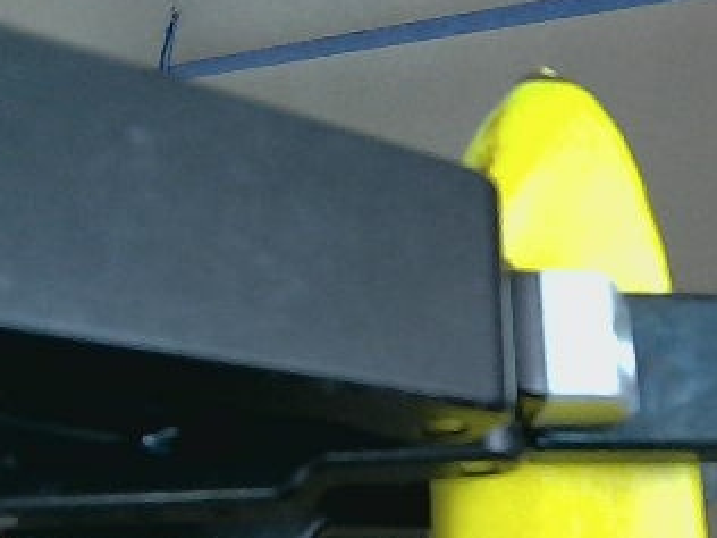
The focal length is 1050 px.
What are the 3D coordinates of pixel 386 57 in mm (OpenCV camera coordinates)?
(14, -101, 518)

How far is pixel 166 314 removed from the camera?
0.092 meters

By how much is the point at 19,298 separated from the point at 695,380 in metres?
0.076

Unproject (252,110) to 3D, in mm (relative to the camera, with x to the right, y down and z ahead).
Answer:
(-10, -15, 102)

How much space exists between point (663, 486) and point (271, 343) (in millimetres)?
59

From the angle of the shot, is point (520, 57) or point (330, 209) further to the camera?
point (520, 57)

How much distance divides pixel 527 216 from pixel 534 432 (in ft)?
0.096

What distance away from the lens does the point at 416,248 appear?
10.6 cm

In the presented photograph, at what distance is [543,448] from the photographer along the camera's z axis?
0.119m

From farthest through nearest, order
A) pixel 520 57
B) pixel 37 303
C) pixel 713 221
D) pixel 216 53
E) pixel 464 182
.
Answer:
pixel 216 53, pixel 520 57, pixel 713 221, pixel 464 182, pixel 37 303

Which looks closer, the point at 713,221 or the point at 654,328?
the point at 654,328

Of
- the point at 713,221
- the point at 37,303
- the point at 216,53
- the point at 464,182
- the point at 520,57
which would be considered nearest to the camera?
the point at 37,303

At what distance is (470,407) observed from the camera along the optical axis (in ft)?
0.345

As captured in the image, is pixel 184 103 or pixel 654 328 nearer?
pixel 184 103

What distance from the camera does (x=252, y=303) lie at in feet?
0.315

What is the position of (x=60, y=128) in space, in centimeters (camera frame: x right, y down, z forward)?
(-2.5, -1.2, 9.3)

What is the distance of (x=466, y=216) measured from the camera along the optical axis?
4.33 inches

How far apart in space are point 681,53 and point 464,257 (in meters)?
0.334

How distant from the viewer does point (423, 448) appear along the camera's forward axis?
117 millimetres

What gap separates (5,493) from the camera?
120mm

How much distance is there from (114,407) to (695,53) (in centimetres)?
35.4

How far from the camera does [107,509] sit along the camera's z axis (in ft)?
0.401

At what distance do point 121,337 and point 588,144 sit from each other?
0.073m
